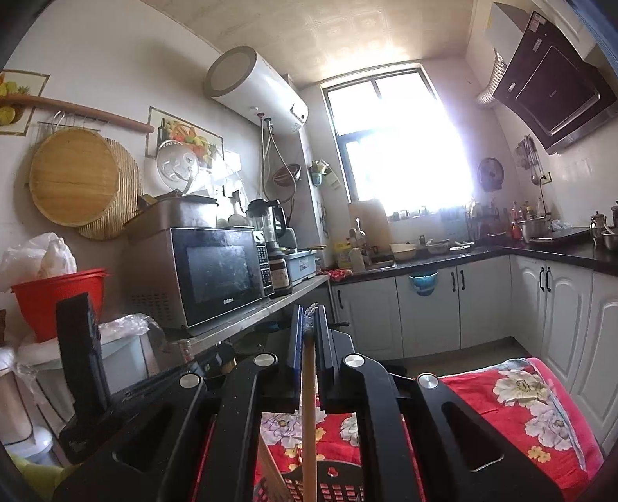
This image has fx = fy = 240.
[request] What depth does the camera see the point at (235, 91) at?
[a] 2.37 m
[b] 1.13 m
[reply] [b] 1.13 m
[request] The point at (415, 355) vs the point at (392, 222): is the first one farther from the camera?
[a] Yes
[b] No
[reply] [b] No
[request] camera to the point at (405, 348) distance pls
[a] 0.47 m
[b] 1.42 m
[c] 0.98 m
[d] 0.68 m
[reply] [b] 1.42 m
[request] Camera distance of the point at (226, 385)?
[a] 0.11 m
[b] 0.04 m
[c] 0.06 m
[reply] [c] 0.06 m
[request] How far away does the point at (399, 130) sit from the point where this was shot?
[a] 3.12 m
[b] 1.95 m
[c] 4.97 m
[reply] [b] 1.95 m
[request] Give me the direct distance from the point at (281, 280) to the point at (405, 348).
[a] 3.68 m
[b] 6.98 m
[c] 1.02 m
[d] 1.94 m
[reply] [c] 1.02 m
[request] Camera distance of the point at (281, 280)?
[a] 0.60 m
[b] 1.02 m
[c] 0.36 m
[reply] [b] 1.02 m
